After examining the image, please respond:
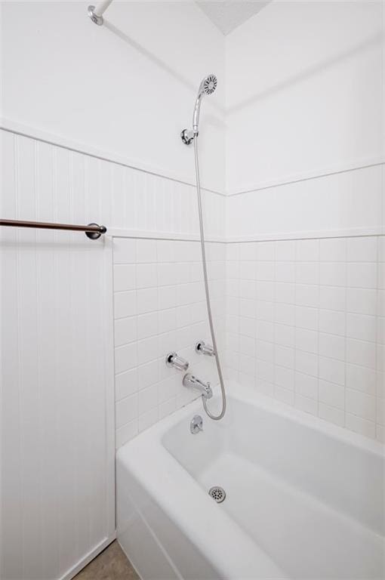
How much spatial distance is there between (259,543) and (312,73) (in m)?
1.96

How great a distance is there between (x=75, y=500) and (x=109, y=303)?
719 mm

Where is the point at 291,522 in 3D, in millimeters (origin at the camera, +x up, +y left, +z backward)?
(-951, -407, -1023)

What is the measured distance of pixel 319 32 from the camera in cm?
109

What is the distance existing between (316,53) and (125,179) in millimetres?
1014

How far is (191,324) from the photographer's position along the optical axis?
1.29 meters

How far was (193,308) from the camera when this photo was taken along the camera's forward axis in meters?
1.30

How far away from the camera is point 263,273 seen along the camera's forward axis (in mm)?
1325

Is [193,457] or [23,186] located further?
[193,457]

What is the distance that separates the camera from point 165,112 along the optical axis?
114 cm

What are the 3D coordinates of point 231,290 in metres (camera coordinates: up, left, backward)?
(0.00, -0.23, -1.48)

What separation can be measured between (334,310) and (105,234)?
3.31 ft

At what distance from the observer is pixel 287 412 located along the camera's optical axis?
1208 mm

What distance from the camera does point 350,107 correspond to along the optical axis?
3.34 ft

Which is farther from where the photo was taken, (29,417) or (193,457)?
(193,457)

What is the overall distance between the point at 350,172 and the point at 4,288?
1329 mm

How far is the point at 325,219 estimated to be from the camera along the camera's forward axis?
1098 mm

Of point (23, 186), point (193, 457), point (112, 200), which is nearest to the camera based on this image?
point (23, 186)

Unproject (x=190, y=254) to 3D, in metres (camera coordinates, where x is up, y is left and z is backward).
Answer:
(0.18, 0.01, -1.26)

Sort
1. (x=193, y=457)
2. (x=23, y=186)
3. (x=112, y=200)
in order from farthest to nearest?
(x=193, y=457)
(x=112, y=200)
(x=23, y=186)

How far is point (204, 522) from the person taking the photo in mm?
695

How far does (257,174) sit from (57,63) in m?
0.95

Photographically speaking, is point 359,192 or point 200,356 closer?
point 359,192
